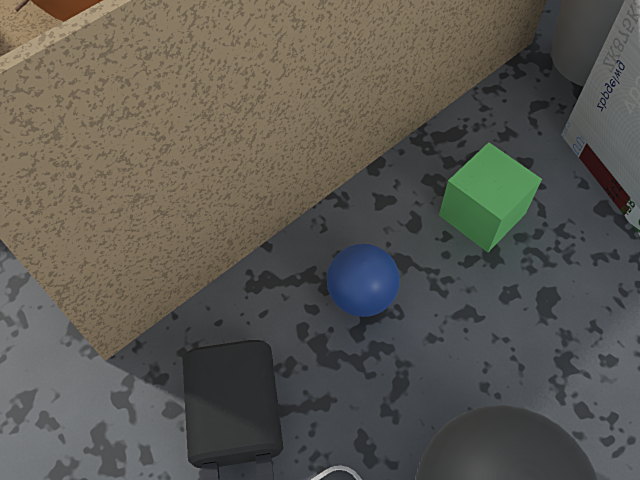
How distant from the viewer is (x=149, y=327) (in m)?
0.322

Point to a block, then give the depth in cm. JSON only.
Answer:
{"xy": [488, 196], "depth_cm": 31.9}

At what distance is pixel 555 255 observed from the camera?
0.338m

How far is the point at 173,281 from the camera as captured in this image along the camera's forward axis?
308 millimetres

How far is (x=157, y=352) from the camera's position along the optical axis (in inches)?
12.45

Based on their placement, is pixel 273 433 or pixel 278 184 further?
pixel 278 184

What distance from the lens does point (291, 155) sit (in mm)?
304

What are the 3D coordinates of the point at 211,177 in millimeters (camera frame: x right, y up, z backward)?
(-43, 25, -272)

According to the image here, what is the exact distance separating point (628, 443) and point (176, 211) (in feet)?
0.704

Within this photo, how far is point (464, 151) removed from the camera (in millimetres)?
370

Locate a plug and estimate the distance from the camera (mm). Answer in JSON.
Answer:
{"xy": [231, 407], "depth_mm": 280}

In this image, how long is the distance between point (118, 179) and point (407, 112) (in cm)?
17.3

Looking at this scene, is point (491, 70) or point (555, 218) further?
point (491, 70)

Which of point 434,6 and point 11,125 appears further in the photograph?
point 434,6

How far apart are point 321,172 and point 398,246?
5.3 centimetres

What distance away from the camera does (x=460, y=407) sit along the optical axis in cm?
30.2

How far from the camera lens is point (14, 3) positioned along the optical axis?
0.427m

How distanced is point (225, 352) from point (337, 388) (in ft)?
0.176

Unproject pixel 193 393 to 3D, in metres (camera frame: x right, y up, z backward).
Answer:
(-0.053, -0.064, -0.284)
